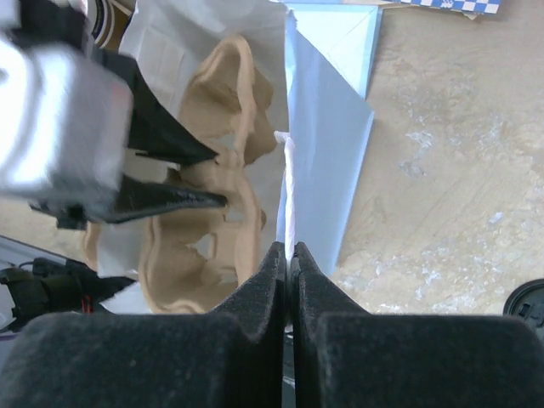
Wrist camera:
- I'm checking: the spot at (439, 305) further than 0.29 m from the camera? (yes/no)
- yes
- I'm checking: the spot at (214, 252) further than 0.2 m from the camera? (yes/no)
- yes
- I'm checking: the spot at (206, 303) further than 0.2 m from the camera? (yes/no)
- yes
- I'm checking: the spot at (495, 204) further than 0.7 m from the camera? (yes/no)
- no
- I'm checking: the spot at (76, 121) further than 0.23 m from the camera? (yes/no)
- no
